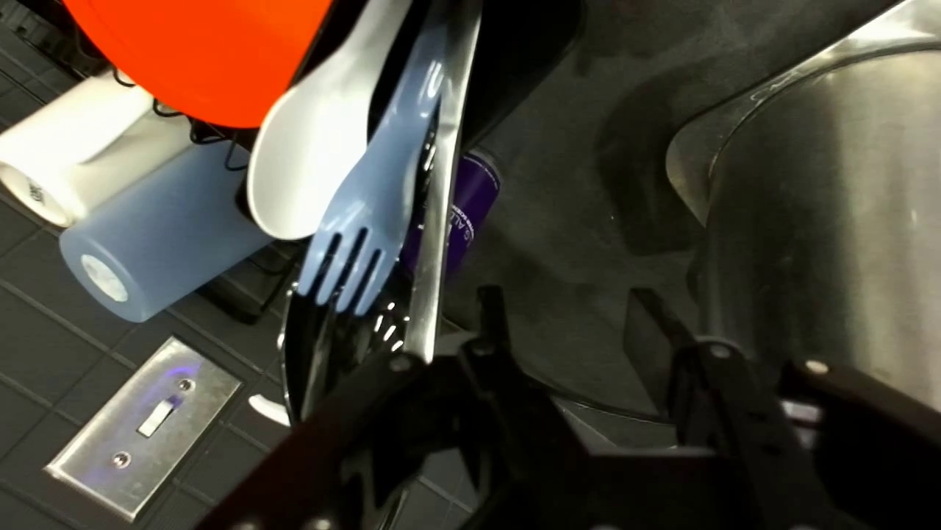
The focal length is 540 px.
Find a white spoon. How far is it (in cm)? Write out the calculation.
Pixel: (309, 149)
Endpoints: (292, 88), (366, 133)
Apparent size = √((366 − 292)² + (133 − 88)²) = 87 px
Actual size ≈ 2.6 cm
Depth = focal length × actual size ÷ apparent size = 540 × 2.6 ÷ 87 = 16.1 cm
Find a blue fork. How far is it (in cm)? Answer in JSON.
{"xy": [367, 216], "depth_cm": 17.3}
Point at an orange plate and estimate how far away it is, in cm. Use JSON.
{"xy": [210, 52], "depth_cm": 29.0}
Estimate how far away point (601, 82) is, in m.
0.300
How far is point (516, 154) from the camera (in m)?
0.361
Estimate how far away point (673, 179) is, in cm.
31.2
